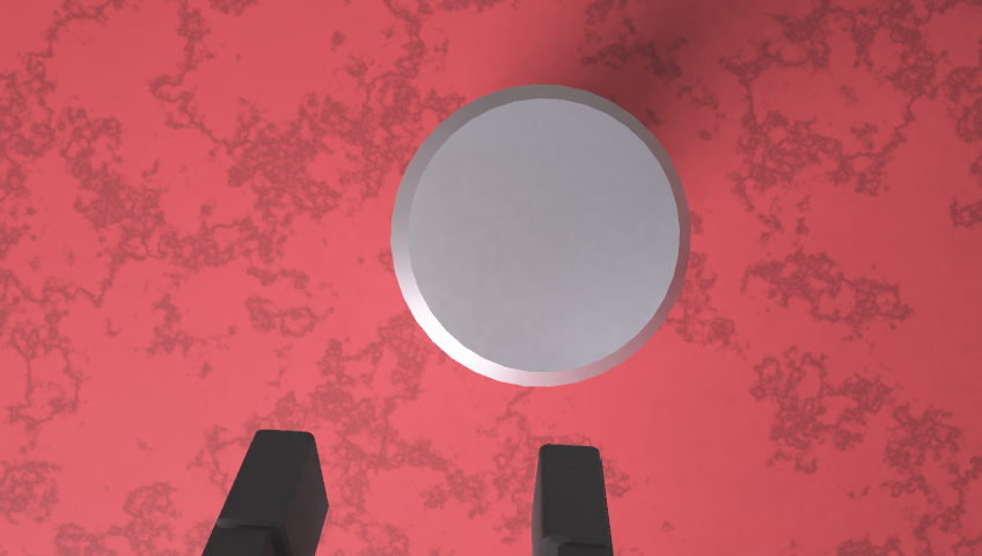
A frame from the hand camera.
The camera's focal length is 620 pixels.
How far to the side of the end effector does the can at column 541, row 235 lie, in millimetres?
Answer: Roughly 19 mm to the right for the can at column 541, row 235.
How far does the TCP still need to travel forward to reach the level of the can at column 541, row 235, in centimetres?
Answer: That'd be 5 cm.
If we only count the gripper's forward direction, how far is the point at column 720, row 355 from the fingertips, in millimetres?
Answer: 134 mm or so.
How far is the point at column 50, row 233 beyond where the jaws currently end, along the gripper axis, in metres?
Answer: Approximately 0.14 m.
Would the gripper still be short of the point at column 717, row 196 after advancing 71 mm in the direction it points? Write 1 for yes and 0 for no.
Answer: 1
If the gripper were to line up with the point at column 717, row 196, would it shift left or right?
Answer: Right, judging by the image.
